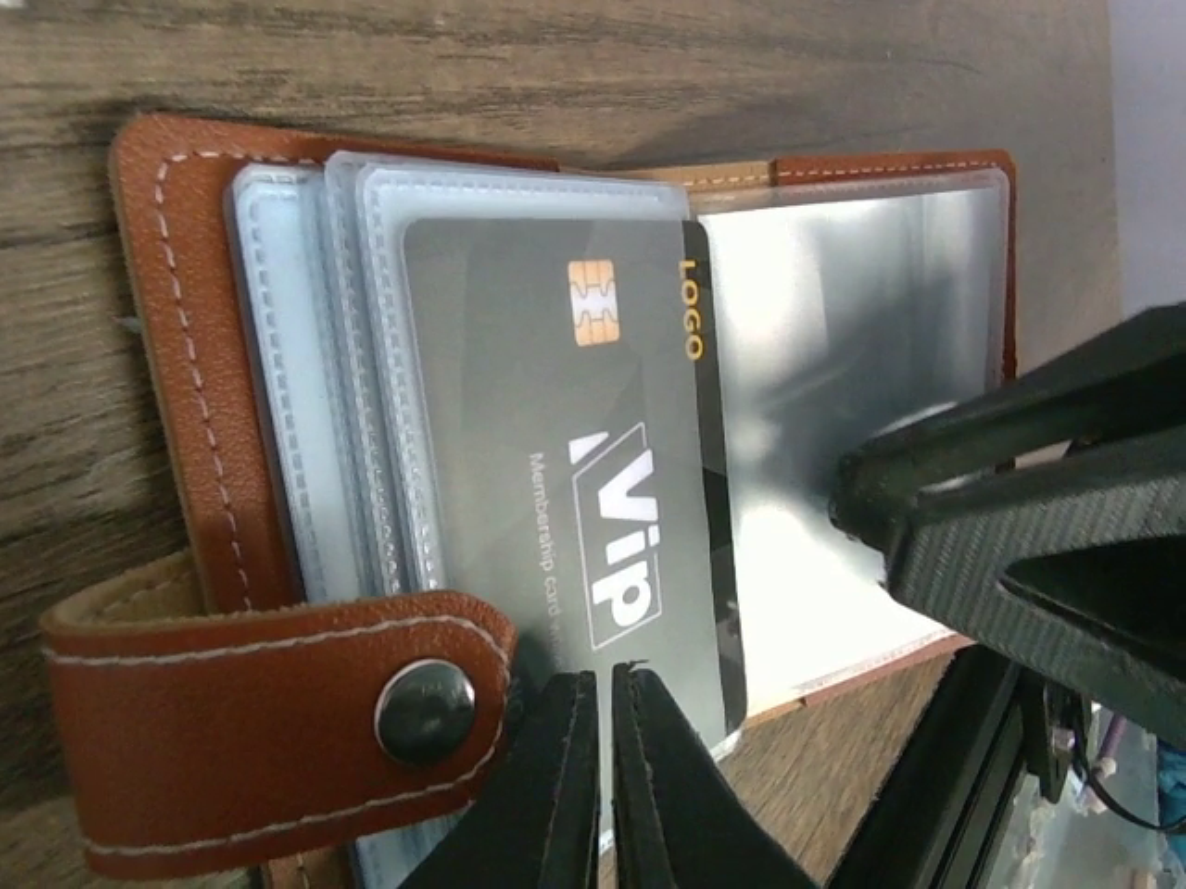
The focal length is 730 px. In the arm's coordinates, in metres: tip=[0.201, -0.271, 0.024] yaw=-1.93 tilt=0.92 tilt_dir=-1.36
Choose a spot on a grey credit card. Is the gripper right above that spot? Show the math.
Grey credit card: pixel (566, 338)
Spot straight below the gripper: (586, 709)
Offset right in the picture ≈ -0.005 m
Offset up in the picture ≈ 0.050 m
Picture right, in the arm's axes = (cos(yaw), sin(yaw)) = (cos(-1.93), sin(-1.93)) = (-0.352, -0.936)
Picture up, in the arm's axes = (-sin(yaw), cos(yaw)) = (0.936, -0.352)
Move = offset right * picture right + offset up * picture up = -0.005 * (-0.352, -0.936) + 0.050 * (0.936, -0.352) = (0.049, -0.013) m
Goal = tip + move = (0.201, -0.271) + (0.049, -0.013) = (0.250, -0.284) m
Distance to move = sqrt(0.049^2 + (-0.013)^2) = 0.051 m
Lined up (within 0.02 m)? 0.051 >= 0.02, so no
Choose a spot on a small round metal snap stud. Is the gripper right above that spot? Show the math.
Small round metal snap stud: pixel (427, 702)
Spot straight below the gripper: (586, 709)
Offset right in the picture ≈ -0.033 m
Offset up in the picture ≈ 0.012 m
Picture right, in the arm's axes = (cos(yaw), sin(yaw)) = (cos(-1.93), sin(-1.93)) = (-0.352, -0.936)
Picture up, in the arm's axes = (-sin(yaw), cos(yaw)) = (0.936, -0.352)
Move = offset right * picture right + offset up * picture up = -0.033 * (-0.352, -0.936) + 0.012 * (0.936, -0.352) = (0.023, 0.027) m
Goal = tip + move = (0.201, -0.271) + (0.023, 0.027) = (0.224, -0.244) m
Distance to move = sqrt(0.023^2 + 0.027^2) = 0.035 m
Lined up (within 0.02 m)? 0.035 >= 0.02, so no
